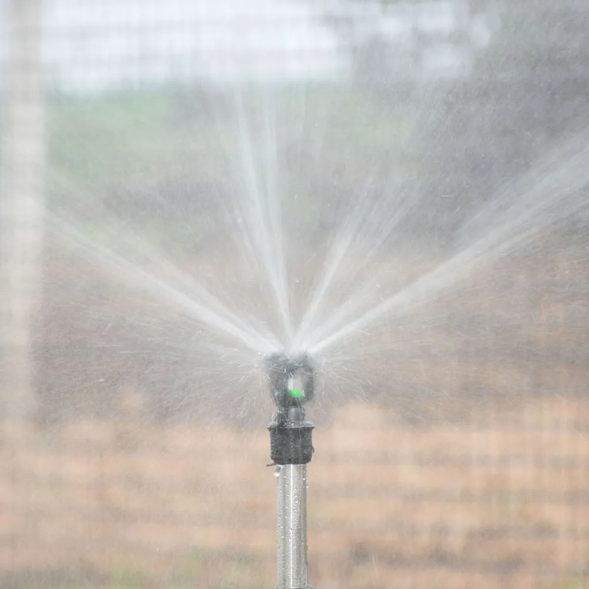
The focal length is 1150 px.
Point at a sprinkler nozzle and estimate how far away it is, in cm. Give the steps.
Location: (291, 407)
Endpoints: (290, 356), (291, 463)
Size in the image = sqrt((291 - 290)**2 + (463 - 356)**2) = 107 px
Actual size ~ 7.3 cm
Distance = focal length * actual size / size in the image = 1150 * 7.3 / 107 = 78.5 cm
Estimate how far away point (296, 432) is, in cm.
78.0
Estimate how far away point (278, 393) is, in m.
0.783
